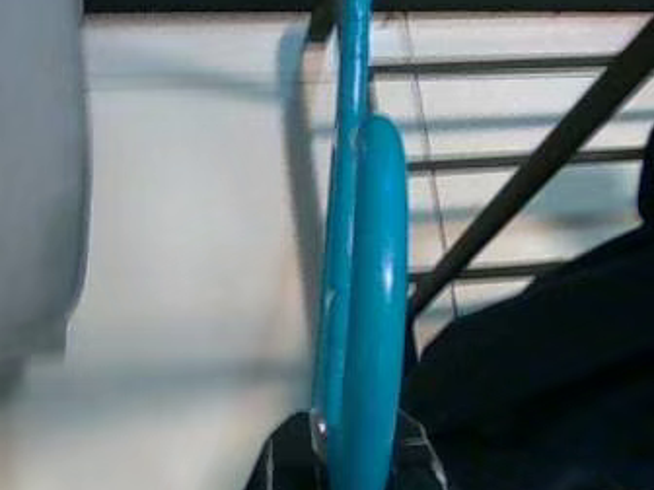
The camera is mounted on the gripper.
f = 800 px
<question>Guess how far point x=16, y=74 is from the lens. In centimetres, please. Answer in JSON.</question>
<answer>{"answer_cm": 43.9}</answer>
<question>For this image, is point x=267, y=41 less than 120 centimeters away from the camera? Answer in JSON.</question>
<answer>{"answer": true}</answer>
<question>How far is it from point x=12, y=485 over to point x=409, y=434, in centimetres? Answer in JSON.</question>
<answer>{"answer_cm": 68.9}</answer>
